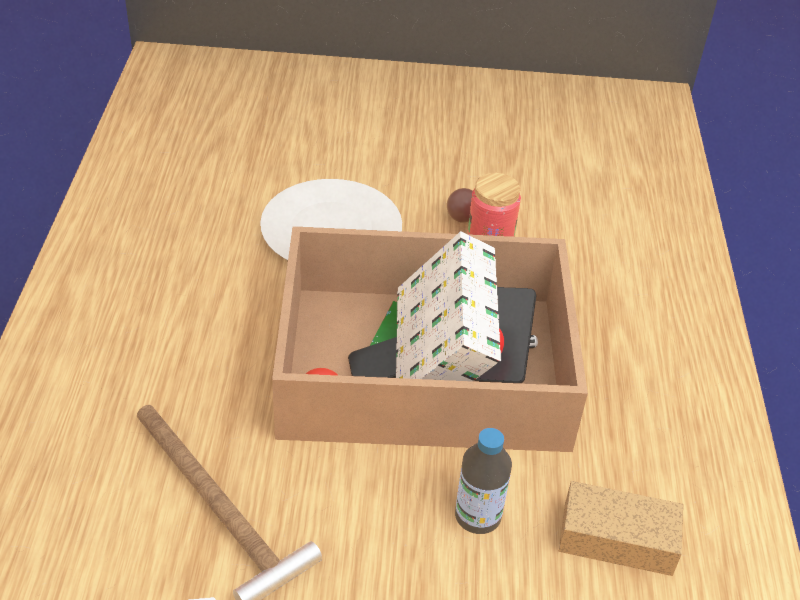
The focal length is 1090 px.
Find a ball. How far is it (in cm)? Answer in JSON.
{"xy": [460, 204], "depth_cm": 175.7}
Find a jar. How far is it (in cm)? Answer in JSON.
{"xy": [494, 206], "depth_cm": 164.3}
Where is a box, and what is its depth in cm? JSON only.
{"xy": [450, 314], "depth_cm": 141.6}
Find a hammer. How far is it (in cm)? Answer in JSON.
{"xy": [231, 517], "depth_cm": 132.9}
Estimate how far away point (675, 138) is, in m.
2.002
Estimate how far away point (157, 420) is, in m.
1.432
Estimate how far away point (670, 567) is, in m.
1.318
